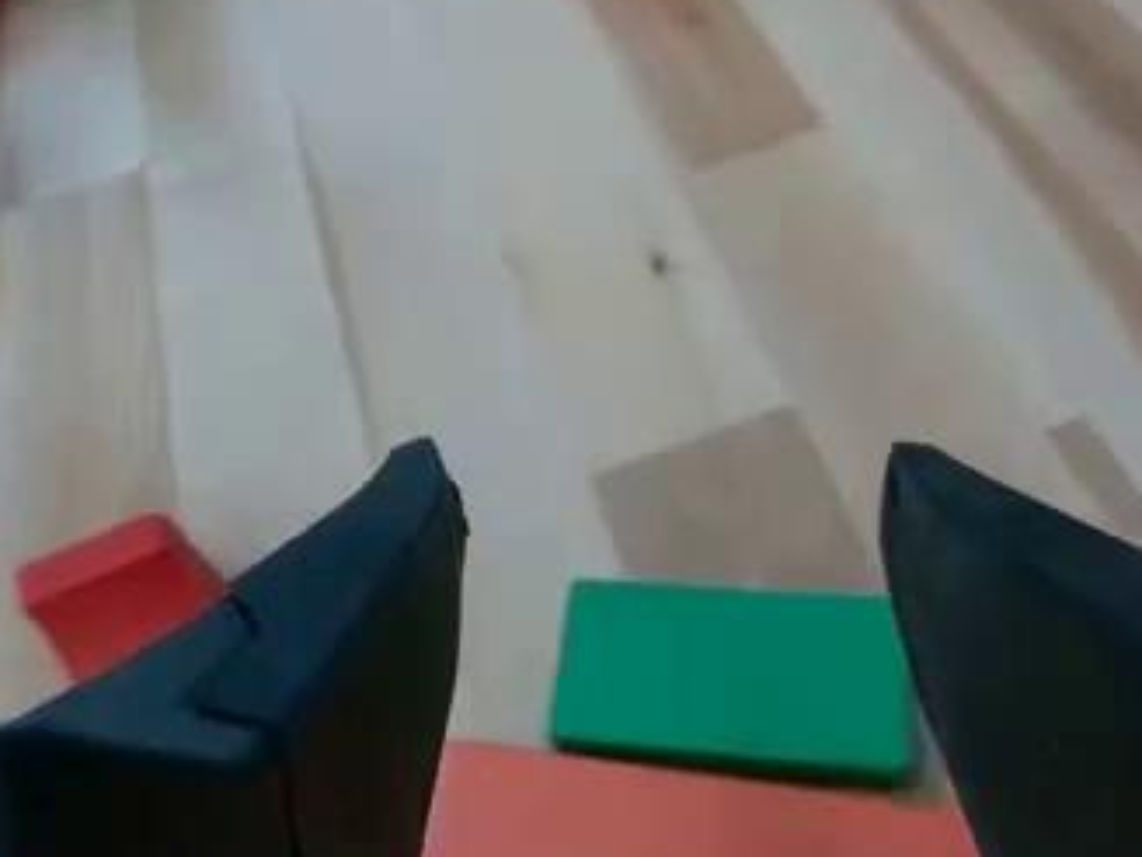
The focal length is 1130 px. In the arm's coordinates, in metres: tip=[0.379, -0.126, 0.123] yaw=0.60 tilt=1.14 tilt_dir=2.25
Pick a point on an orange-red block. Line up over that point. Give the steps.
Orange-red block: at (701, 841)
Spot straight below the gripper: (735, 850)
Gap right in the image ≈ -0.005 m
Gap up in the image ≈ 0.002 m
Image right, in the arm's axes = (cos(yaw), sin(yaw)) = (cos(0.60), sin(0.60)) = (0.825, 0.565)
Image up, in the arm's axes = (-sin(yaw), cos(yaw)) = (-0.565, 0.825)
Move = gap right × image right + gap up × image up = -0.005 × (0.825, 0.565) + 0.002 × (-0.565, 0.825) = (-0.005, -0.001) m
Target = tip + move = (0.379, -0.126) + (-0.005, -0.001) = (0.374, -0.127) m
Length of the move = √((-0.005)² + (-0.001)²) = 0.005 m
Lined up before moving (within 0.02 m)? 0.005 < 0.02, so yes
